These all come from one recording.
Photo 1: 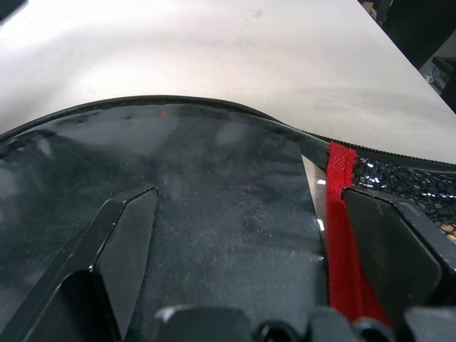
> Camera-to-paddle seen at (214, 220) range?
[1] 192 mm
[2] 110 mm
2
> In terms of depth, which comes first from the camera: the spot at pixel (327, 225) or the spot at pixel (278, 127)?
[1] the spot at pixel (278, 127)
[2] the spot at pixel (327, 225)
2
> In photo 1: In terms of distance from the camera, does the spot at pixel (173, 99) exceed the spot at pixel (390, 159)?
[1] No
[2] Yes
2
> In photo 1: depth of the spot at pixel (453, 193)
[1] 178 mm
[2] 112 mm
2
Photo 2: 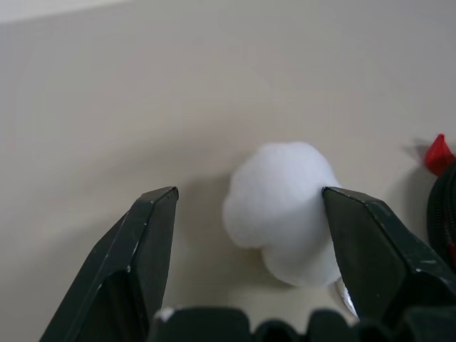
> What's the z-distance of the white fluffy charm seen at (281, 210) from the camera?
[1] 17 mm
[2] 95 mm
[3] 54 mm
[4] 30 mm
2
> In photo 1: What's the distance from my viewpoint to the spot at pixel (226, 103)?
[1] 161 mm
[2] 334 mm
1
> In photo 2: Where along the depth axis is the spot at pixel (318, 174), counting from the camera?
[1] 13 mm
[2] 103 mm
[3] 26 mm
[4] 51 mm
2
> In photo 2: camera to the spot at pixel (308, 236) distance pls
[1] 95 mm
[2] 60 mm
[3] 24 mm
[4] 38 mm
1
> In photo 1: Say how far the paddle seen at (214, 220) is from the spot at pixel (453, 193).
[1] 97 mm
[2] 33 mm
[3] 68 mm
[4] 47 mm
1
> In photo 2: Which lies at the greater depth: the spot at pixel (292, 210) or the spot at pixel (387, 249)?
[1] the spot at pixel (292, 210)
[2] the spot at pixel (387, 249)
1
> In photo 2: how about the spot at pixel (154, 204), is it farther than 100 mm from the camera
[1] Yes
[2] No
2
